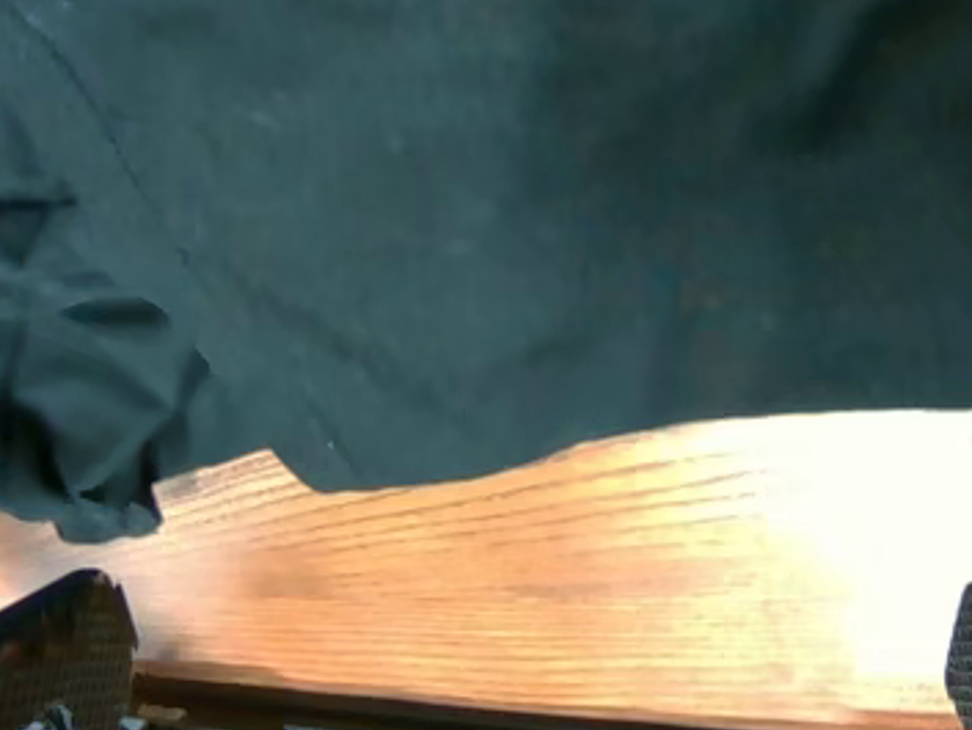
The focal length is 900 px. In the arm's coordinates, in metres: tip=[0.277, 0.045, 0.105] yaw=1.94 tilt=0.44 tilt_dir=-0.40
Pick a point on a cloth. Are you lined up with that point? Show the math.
Cloth: at (417, 141)
Going straight down, the gripper lands at: (720, 114)
Gap right in the image ≈ -0.063 m
Gap up in the image ≈ -0.016 m
Image right, in the arm's axes = (cos(yaw), sin(yaw)) = (cos(1.94), sin(1.94)) = (-0.361, 0.933)
Image up, in the arm's axes = (-sin(yaw), cos(yaw)) = (-0.933, -0.361)
Move = gap right * image right + gap up * image up = -0.063 * (-0.361, 0.933) + (-0.016) * (-0.933, -0.361) = (0.038, -0.053) m
Goal = tip + move = (0.277, 0.045) + (0.038, -0.053) = (0.315, -0.008) m
Distance to move = sqrt(0.038^2 + (-0.053)^2) = 0.065 m
Lined up (within 0.02 m)? 0.065 >= 0.02, so no
